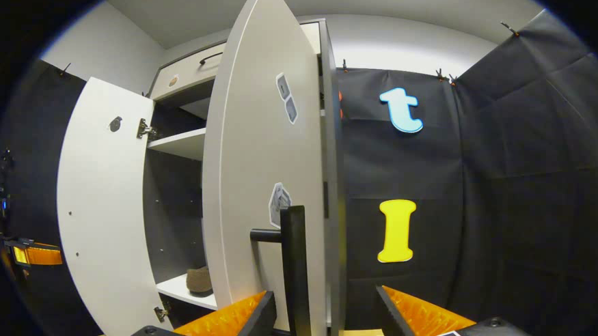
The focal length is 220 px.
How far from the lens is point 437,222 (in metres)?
0.792

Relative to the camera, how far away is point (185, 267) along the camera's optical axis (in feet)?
1.920

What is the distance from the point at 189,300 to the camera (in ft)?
1.279

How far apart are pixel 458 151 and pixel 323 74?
838 millimetres

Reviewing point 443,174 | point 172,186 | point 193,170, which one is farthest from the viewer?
point 443,174

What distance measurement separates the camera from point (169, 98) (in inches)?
21.54

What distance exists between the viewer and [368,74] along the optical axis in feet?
3.393

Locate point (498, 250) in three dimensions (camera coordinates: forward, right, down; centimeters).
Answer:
(53.6, 79.6, 34.3)

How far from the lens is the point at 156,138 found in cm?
56.0

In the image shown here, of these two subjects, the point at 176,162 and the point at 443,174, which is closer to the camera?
the point at 176,162

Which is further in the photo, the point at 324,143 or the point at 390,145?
the point at 390,145

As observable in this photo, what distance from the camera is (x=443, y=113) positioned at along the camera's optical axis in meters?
0.898

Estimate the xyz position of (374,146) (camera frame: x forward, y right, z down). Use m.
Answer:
(0.925, 0.332, -0.115)

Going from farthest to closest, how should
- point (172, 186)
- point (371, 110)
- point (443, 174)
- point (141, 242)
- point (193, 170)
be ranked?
point (371, 110)
point (443, 174)
point (193, 170)
point (172, 186)
point (141, 242)

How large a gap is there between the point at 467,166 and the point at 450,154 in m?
0.107

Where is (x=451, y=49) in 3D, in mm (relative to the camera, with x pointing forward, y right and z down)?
(1165, 1142, -1137)

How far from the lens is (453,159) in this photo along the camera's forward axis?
32.91 inches

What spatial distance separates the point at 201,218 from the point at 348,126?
760 mm

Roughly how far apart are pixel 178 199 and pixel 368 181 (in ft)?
2.435

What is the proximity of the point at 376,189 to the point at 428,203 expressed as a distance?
9.94 inches

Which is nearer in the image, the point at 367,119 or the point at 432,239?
the point at 432,239

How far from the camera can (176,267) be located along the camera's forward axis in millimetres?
547

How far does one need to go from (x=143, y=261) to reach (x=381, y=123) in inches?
42.55
